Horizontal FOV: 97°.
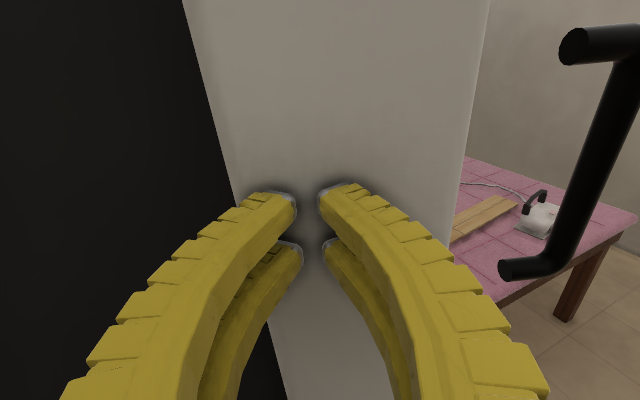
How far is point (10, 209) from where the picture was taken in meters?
0.24

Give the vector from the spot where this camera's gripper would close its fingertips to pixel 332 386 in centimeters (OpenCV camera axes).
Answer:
(1.5, 13.1, 7.8)

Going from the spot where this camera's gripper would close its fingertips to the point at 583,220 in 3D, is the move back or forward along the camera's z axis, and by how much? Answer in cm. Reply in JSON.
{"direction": "forward", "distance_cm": 2.9}

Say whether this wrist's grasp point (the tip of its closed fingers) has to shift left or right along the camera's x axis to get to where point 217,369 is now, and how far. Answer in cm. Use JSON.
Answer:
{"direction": "left", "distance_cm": 2.8}

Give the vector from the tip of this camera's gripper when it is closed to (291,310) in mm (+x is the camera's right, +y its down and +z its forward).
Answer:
(-13, 55, 34)

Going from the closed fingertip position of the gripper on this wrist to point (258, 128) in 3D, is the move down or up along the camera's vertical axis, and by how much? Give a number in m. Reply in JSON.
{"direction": "up", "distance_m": 0.045}

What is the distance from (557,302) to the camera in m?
1.90

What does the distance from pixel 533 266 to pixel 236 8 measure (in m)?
0.23

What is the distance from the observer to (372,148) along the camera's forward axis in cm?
13.1

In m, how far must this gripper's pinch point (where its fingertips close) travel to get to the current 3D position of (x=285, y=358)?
0.12

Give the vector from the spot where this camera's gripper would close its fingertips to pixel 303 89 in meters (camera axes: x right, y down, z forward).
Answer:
(-0.002, -0.060, -0.029)

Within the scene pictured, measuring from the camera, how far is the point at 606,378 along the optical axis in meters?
1.48

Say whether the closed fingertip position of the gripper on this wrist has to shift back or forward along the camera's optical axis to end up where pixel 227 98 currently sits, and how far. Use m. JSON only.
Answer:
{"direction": "back", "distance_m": 0.029}

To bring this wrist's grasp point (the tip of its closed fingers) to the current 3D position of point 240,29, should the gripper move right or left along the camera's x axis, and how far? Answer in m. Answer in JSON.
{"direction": "left", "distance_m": 0.024}

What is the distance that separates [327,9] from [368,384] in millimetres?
250

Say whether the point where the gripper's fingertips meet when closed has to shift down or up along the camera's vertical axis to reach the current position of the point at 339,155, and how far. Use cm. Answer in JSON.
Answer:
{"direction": "up", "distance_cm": 3.5}

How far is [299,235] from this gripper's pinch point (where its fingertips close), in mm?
9

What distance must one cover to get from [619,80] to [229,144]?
19.1 cm

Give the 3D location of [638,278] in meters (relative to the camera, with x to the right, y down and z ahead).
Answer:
(2.239, 0.552, 2.013)

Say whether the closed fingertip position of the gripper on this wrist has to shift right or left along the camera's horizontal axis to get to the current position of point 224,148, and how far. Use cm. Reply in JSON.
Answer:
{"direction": "left", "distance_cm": 3.8}
